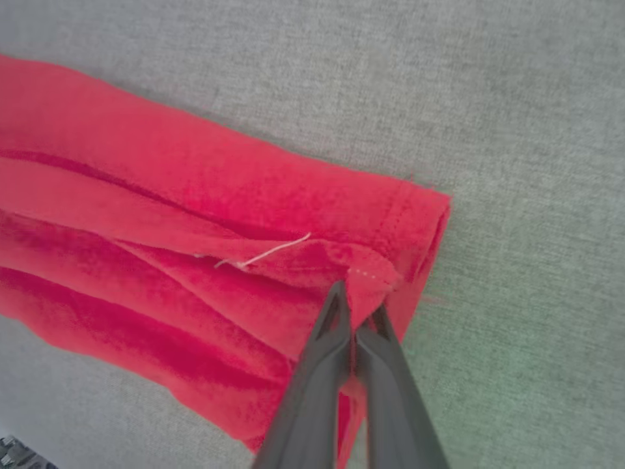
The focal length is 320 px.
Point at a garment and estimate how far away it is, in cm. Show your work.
Position in the image: (103, 193)
Edges: (112, 363), (193, 116)
Span in the image = sqrt((193 - 112)**2 + (363 - 116)**2) = 260 px
Real span ~ 11.0 cm
Depth = focal length * real span / span in the image = 320 * 11.0 / 260 = 13.5 cm
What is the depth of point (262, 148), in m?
0.120
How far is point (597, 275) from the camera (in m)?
0.107
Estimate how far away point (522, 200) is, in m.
0.112
